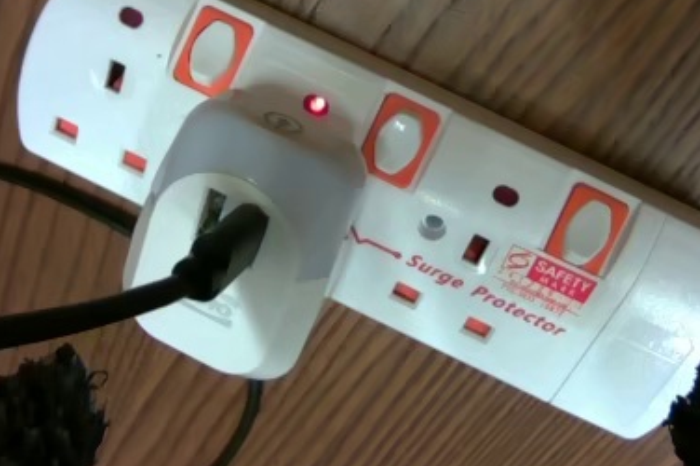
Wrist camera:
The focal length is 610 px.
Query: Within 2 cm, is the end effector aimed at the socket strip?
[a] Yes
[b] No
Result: b
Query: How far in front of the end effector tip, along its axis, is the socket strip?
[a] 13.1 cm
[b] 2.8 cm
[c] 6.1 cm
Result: c
